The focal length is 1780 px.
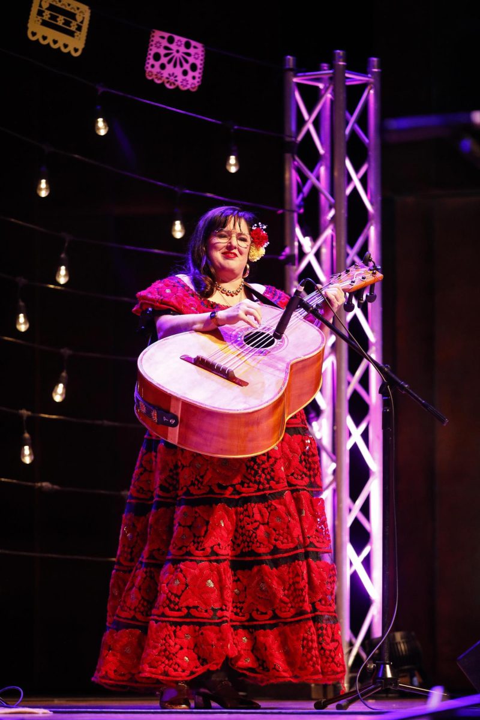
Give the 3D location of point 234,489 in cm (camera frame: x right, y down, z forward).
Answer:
(-2, 45, 614)

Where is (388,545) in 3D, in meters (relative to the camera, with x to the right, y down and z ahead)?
(0.49, 0.61, 5.86)

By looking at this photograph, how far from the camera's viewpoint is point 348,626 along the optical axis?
810 centimetres

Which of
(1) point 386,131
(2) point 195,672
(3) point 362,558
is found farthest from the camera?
(3) point 362,558

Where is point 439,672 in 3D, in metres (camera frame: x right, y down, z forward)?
(1.00, 1.57, 8.94)

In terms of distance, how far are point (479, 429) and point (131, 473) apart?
72.5 inches

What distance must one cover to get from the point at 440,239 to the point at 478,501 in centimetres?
140

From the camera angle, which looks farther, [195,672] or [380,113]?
[380,113]

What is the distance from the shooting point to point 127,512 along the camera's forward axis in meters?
6.57

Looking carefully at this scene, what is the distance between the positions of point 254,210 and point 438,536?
6.31 feet

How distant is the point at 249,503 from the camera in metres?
6.14

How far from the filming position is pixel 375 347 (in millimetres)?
8492

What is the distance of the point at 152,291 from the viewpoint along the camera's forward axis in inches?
259

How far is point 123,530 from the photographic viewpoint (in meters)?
6.55

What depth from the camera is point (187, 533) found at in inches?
238

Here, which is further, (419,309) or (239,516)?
(419,309)

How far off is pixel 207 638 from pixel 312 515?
754 millimetres

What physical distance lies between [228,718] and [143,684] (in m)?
1.35

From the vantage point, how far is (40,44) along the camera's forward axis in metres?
8.70

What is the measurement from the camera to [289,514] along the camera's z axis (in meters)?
6.22

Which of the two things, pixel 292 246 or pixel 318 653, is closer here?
pixel 318 653

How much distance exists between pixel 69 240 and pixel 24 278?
1.03 feet

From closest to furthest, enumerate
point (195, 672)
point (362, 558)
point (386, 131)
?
point (386, 131)
point (195, 672)
point (362, 558)
